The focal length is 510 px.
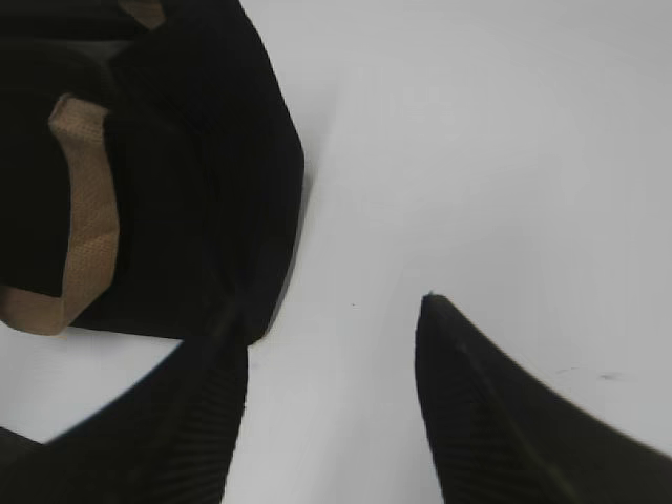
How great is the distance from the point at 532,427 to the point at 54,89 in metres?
0.23

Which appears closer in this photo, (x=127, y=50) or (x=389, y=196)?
(x=127, y=50)

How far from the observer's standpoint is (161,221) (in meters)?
0.26

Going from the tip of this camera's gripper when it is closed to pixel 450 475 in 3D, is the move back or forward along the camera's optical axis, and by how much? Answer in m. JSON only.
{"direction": "back", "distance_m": 0.025}

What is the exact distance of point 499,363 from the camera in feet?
0.29

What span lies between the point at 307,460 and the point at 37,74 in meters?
0.25

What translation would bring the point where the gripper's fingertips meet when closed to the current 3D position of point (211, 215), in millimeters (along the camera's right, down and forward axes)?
(-61, -34, 131)

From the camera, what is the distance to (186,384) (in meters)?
0.08

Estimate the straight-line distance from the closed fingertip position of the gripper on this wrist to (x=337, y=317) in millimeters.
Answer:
242

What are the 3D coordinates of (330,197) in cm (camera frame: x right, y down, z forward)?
(-0.7, -2.8, 41.0)

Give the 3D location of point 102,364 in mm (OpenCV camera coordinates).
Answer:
(-159, 89, 350)

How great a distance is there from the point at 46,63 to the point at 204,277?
126mm

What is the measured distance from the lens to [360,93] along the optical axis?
464mm

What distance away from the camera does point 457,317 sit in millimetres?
105

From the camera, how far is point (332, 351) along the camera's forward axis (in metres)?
0.35

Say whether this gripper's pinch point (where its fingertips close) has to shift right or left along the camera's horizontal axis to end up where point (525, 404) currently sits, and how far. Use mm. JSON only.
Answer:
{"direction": "right", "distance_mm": 29}

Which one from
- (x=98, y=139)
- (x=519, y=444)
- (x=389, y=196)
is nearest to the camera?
(x=519, y=444)

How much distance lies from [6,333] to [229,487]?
7.62 inches

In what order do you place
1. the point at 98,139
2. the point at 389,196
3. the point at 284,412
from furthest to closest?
the point at 389,196 → the point at 284,412 → the point at 98,139

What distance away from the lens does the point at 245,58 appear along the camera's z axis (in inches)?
11.36

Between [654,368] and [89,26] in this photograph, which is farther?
[654,368]

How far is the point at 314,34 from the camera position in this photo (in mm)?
504

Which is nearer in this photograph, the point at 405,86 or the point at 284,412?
the point at 284,412

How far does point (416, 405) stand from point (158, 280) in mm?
177

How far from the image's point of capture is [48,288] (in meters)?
0.31

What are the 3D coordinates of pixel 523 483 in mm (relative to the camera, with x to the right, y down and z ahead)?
(22, 29, 61)

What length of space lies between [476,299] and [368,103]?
20.1 centimetres
